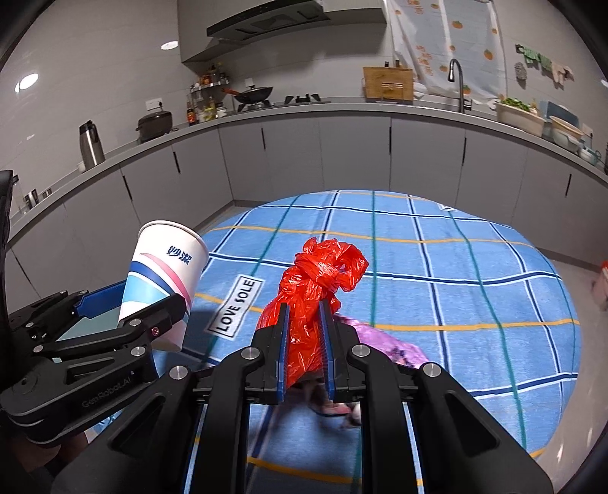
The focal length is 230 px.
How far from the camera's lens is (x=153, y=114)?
1215 mm

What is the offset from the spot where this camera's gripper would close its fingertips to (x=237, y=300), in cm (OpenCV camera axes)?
(-7.8, 2.5, 14.2)

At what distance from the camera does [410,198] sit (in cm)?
44.3

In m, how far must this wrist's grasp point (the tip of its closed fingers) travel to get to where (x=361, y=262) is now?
0.048

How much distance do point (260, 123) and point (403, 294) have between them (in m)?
1.500

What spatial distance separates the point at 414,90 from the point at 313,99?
759 mm

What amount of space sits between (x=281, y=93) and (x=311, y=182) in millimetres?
954

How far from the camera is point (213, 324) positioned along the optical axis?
239 millimetres

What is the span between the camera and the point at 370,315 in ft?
0.787

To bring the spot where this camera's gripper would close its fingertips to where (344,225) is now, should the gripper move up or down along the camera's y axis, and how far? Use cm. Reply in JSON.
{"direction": "up", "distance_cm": 7.6}

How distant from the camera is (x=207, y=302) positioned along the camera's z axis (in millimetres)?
265

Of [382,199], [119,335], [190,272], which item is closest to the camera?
[119,335]

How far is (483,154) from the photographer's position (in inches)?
35.77

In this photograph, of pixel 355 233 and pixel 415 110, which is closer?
pixel 355 233

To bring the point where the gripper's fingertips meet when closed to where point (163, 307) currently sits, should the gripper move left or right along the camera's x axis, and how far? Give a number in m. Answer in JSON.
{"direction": "left", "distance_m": 0.084}

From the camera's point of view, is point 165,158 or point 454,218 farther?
point 165,158

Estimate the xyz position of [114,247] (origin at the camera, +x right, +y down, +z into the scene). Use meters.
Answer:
(-1.056, -0.008, 1.022)

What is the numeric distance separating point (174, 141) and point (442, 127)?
1594 mm

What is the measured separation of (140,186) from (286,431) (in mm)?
1433

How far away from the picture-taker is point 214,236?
38.7 cm

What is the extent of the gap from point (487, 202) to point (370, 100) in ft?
3.519

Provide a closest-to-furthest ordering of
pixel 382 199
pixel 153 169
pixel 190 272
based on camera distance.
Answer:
pixel 190 272
pixel 382 199
pixel 153 169

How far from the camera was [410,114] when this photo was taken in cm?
99.8

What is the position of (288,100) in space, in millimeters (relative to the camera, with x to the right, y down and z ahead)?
(-84, -1048, 1410)

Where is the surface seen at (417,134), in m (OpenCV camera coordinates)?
(0.629, -0.620, 1.043)

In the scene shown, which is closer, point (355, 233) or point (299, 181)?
point (355, 233)

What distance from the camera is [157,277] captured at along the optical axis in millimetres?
139
